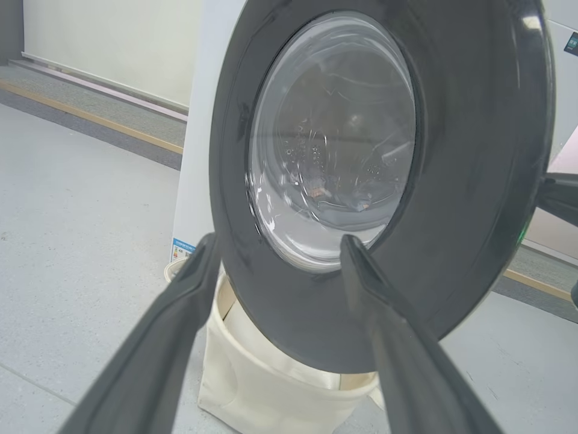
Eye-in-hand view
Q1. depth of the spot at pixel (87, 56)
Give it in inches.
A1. Roughly 52.5 in.

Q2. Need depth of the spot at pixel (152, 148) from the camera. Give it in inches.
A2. I'd estimate 48.9 in.

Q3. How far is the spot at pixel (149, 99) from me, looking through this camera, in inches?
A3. The camera is 53.3 in from the spot at pixel (149, 99).

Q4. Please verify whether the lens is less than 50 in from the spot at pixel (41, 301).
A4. yes

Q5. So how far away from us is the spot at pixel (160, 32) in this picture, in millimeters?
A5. The depth is 1195 mm.

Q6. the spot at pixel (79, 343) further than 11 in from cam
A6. yes

